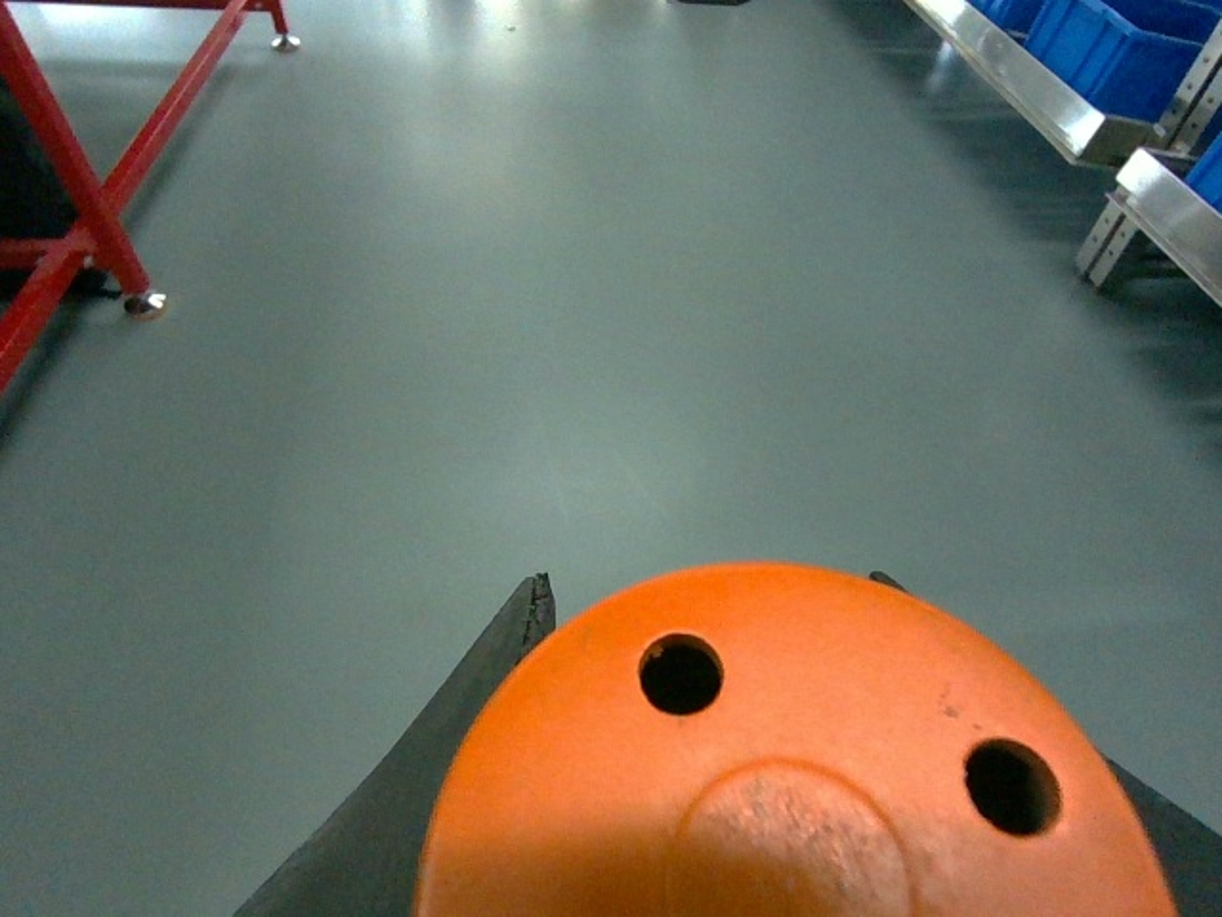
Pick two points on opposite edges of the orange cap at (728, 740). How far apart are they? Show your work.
Physical size: about 5.7 cm
Opposite edges: (464, 740), (1087, 740)
Size in the image = 1087 - 464 = 623 px
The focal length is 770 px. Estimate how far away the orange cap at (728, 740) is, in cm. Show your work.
Depth = focal length * physical size / size in the image = 770 * 5.7 / 623 = 7.0 cm
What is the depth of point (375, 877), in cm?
6.4
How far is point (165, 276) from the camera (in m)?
1.638
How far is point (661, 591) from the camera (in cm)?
7.5
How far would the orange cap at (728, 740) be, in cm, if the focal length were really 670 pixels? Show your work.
Depth = focal length * physical size / size in the image = 670 * 5.7 / 623 = 6.1 cm
